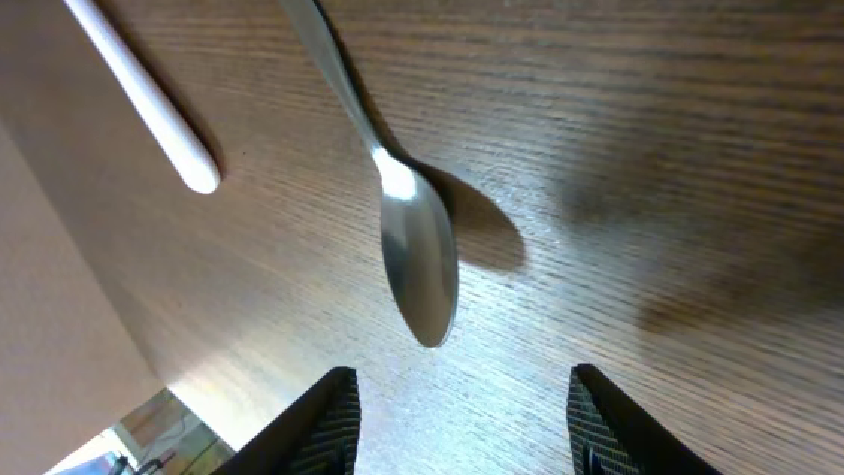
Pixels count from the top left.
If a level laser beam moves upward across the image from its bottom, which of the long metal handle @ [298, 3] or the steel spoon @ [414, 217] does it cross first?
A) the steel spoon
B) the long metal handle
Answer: A
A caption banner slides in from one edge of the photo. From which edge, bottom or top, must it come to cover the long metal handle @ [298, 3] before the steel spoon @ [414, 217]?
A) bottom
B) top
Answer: B
